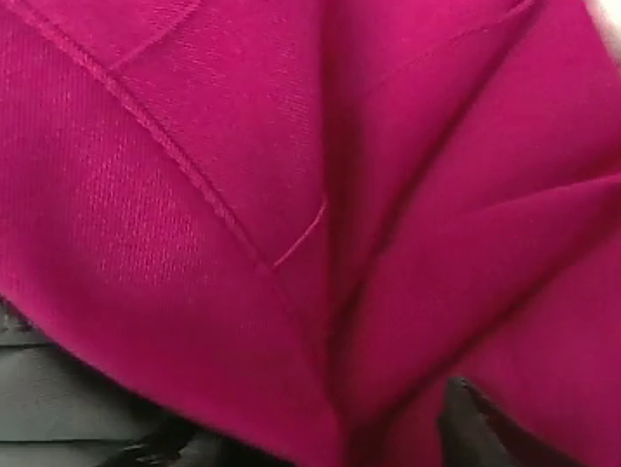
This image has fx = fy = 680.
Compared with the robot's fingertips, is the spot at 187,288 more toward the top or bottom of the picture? The spot at 187,288 is closer to the top edge than the robot's fingertips.
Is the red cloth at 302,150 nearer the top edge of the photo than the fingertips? Yes.
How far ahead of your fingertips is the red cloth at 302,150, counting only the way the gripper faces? 2.0cm more.
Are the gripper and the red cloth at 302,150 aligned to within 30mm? No.
